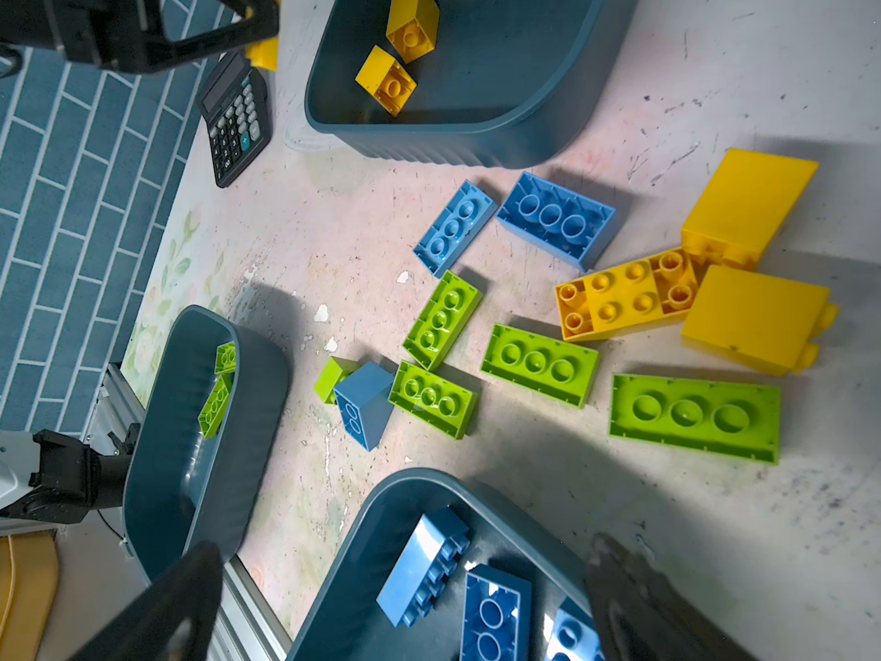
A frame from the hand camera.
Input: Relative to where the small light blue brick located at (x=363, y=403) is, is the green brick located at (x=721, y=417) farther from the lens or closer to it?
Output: closer
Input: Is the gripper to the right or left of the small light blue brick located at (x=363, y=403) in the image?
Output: right
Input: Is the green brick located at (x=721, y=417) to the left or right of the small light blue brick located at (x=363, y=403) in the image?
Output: right
